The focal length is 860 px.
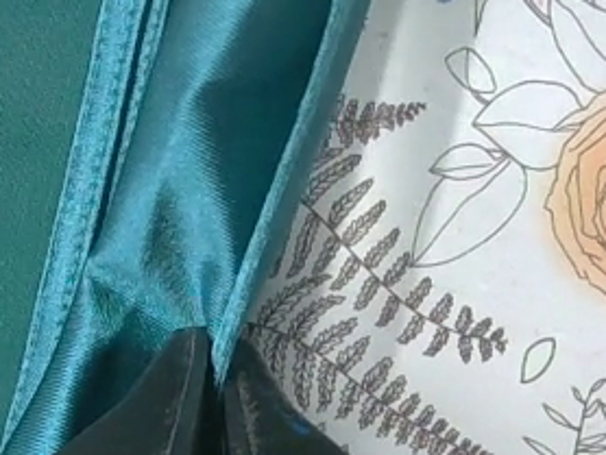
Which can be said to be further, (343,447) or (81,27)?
(81,27)

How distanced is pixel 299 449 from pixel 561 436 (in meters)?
0.080

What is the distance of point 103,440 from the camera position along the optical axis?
0.092 m

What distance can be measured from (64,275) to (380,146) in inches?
2.49

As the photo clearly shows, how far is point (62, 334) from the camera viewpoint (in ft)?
0.515

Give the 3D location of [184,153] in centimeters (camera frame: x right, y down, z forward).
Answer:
(-1.9, -1.2, 13.8)

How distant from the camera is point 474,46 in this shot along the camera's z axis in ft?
0.508

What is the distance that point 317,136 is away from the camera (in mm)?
148

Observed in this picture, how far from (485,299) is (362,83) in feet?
0.147

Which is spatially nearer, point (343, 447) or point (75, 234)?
point (343, 447)

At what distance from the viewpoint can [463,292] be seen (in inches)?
6.20

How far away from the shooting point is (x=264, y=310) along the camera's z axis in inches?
6.36

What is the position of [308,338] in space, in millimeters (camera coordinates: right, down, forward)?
(1, 21, 161)

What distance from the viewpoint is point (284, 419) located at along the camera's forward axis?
0.104 metres

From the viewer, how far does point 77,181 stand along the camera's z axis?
0.157 m

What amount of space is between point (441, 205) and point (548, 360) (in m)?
0.034

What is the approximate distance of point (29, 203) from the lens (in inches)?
6.29

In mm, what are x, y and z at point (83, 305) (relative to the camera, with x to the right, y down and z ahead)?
(-40, 14, 151)

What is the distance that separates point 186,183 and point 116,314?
2.8cm

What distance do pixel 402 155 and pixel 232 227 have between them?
0.118ft
